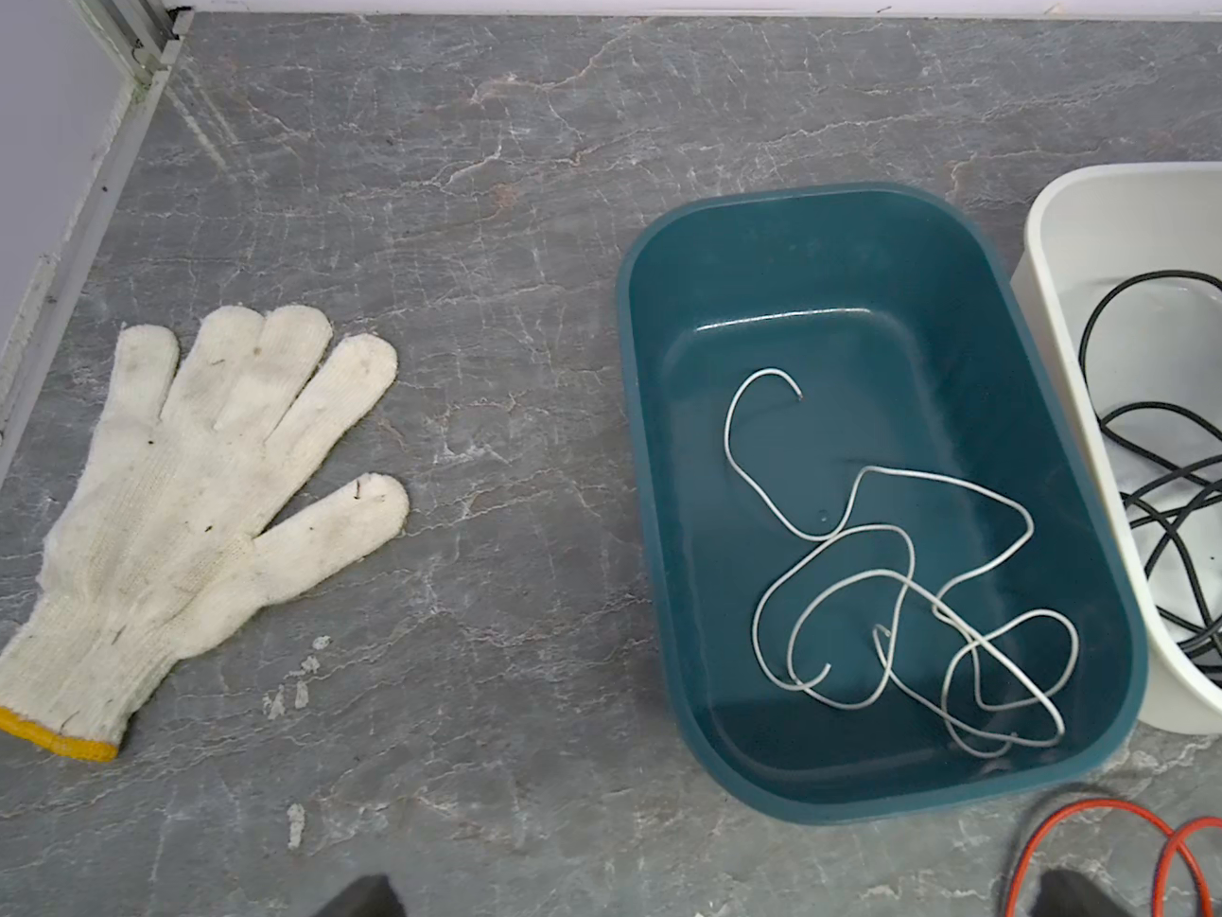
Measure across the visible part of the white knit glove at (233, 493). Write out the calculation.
Physical size: about 19.0 cm
Opposite edges: (142, 702), (314, 310)
Apparent size = sqrt((314 - 142)^2 + (702 - 310)^2) = 428 px
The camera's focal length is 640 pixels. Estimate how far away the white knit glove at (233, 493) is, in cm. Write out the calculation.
Depth = focal length * physical size / apparent size = 640 * 19.0 / 428 = 28.4 cm
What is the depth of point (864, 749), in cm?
25.9
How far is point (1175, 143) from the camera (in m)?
0.400
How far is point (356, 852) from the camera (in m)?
0.247
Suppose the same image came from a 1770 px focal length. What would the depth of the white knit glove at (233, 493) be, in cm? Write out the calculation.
Depth = focal length * physical size / apparent size = 1770 * 19.0 / 428 = 78.6 cm
